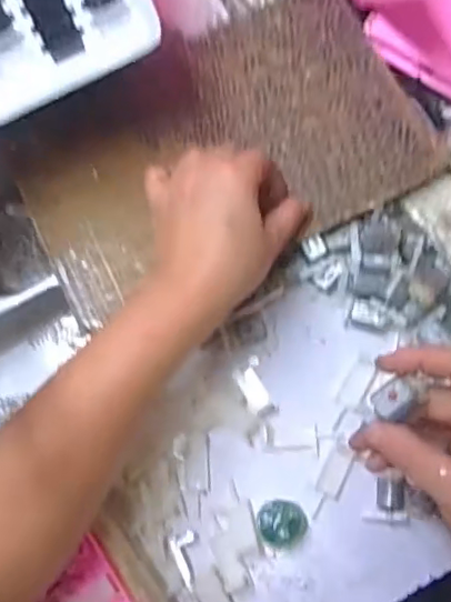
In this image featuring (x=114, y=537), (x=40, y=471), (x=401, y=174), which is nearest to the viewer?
(x=40, y=471)

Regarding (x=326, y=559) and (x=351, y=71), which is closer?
(x=326, y=559)

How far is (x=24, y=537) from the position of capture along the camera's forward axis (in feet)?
0.989

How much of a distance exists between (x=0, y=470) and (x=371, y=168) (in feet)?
1.077

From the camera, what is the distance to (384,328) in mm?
461

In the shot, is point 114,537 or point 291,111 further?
point 291,111

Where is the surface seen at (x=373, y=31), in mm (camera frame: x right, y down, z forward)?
(115, -205, 519)

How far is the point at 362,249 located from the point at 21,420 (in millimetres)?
270

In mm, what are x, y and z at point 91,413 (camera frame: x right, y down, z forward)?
(-73, 62, 342)

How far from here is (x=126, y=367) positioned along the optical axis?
0.358 meters

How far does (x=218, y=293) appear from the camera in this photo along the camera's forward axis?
389mm

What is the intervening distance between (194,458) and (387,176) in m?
0.248

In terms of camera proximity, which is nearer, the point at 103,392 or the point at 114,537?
the point at 103,392

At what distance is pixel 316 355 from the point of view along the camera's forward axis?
47.2 centimetres

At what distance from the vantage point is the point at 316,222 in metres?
0.470

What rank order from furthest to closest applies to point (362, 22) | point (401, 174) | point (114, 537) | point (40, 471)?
1. point (362, 22)
2. point (401, 174)
3. point (114, 537)
4. point (40, 471)

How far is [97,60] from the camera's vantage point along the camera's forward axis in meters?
0.415

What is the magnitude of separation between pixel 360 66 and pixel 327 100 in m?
0.038

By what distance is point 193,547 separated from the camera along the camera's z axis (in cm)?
43.7

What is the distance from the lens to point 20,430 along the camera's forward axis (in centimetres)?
32.9

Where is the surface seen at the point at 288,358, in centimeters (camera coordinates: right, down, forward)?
(4.7, 4.4, 47.3)

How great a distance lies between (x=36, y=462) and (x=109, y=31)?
0.262 m

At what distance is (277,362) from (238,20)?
0.901 feet
